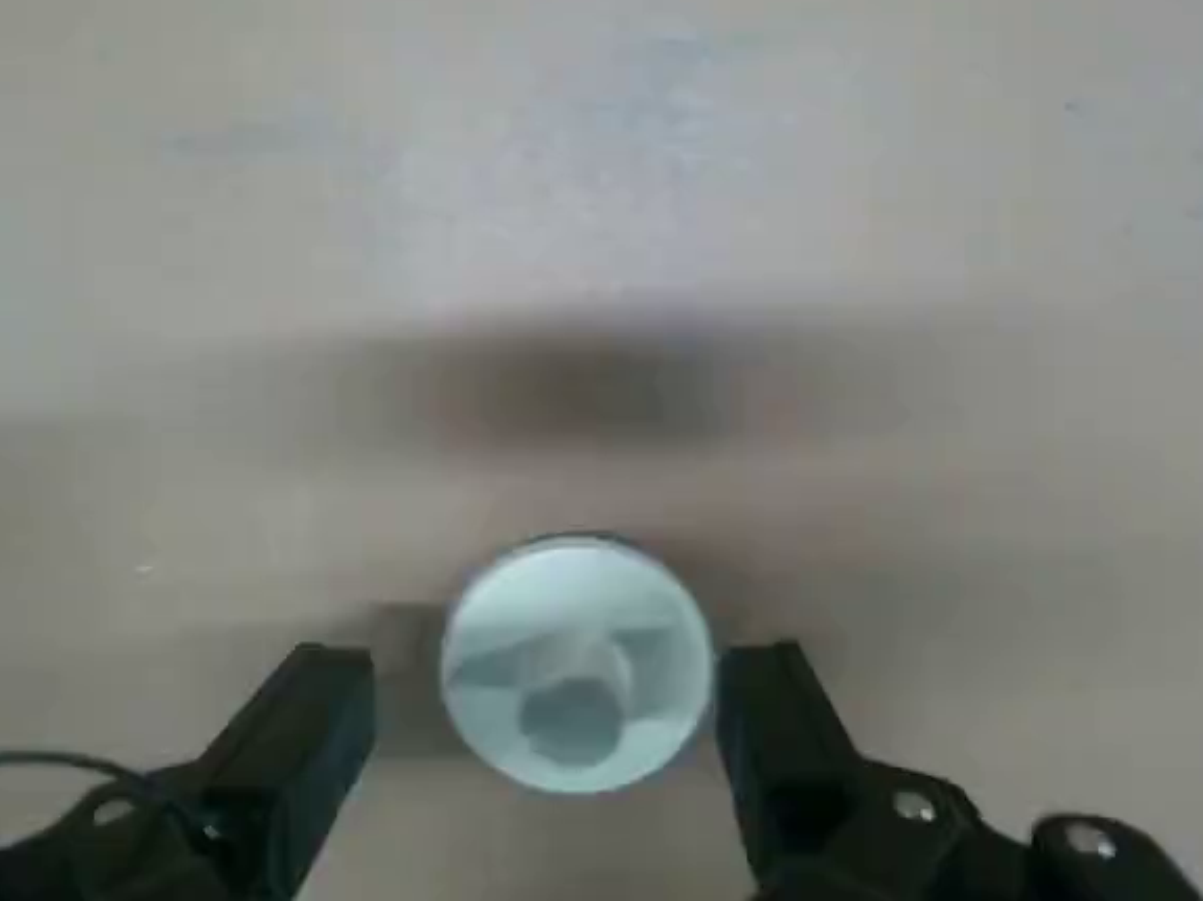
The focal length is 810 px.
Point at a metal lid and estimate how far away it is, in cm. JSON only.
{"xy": [576, 667], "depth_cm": 17.9}
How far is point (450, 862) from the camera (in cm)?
19.6
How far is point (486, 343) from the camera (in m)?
0.177
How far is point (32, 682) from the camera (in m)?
0.189
